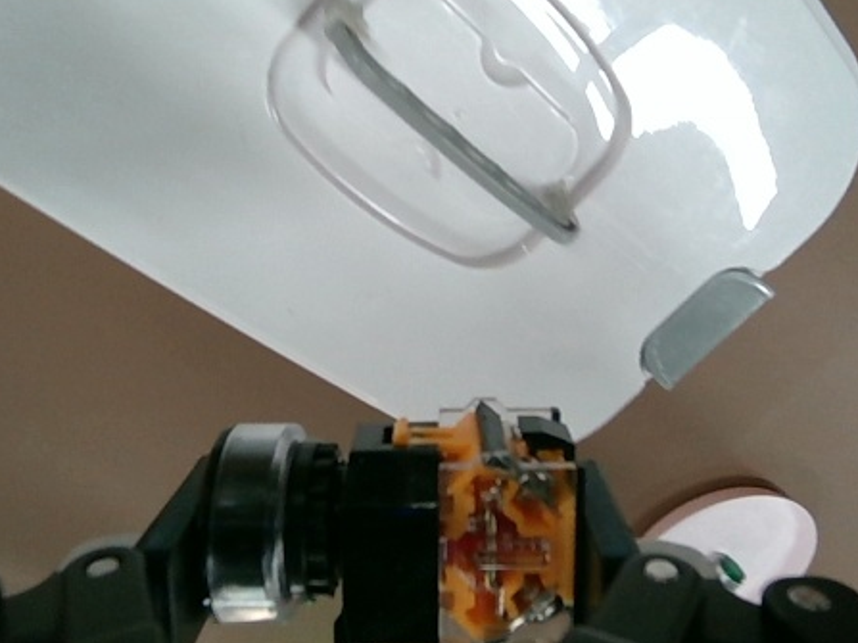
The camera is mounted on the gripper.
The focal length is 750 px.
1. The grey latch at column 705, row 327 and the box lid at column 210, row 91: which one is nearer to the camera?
the box lid
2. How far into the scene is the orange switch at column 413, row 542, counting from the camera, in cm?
12.9 cm
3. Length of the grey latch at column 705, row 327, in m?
0.062 m
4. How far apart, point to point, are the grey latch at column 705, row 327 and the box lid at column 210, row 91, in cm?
22.4 cm
